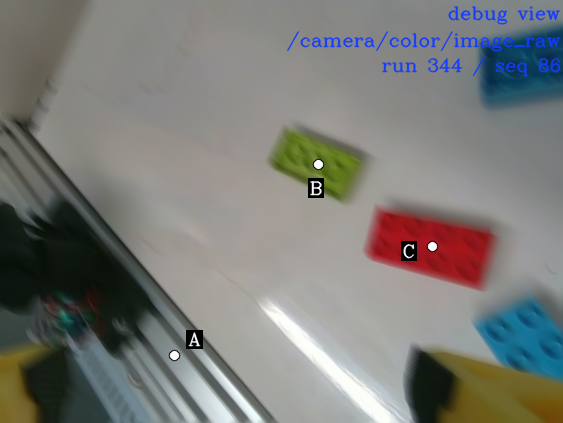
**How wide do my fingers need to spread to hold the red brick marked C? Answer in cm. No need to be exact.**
3

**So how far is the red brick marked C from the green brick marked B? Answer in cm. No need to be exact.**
10

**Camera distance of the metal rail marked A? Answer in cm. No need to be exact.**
36

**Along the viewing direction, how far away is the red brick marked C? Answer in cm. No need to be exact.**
23

